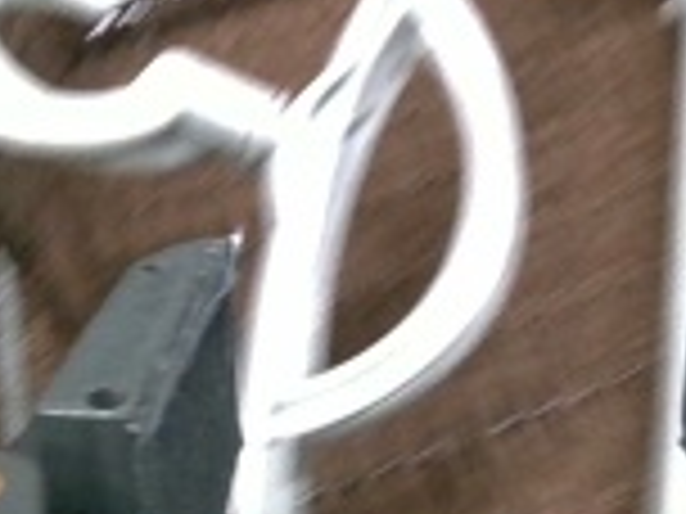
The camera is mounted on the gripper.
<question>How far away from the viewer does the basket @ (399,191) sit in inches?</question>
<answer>11.3</answer>
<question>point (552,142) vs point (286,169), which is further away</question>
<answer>point (552,142)</answer>
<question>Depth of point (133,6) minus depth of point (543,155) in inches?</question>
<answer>1.9</answer>
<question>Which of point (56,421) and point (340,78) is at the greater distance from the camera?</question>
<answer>point (340,78)</answer>
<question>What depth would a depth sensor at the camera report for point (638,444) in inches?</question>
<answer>9.2</answer>
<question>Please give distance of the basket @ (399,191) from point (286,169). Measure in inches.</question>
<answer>3.7</answer>
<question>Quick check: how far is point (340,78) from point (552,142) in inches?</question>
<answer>4.0</answer>
